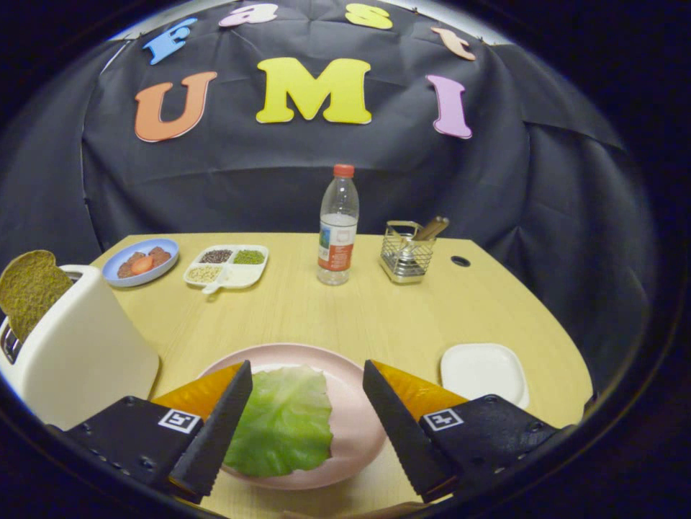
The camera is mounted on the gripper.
The distance from the camera to the bottle at (338, 227) is 36.7 centimetres.
The depth at the pink plate at (358, 425) is 17.7 centimetres.
The picture puts pixel (256, 134) at a depth of 56.9 centimetres.
When pixel (122, 220) and pixel (179, 364) are compared by distance to the camera, the closer is pixel (179, 364).
The picture puts pixel (391, 424) at a depth of 8.3 centimetres.
The distance between the camera and pixel (353, 409) comes out to 19.7 centimetres.
The estimated depth of pixel (409, 256) from the camera is 43.1 centimetres.
Looking through the camera, pixel (175, 191) is about 57.0 centimetres away.
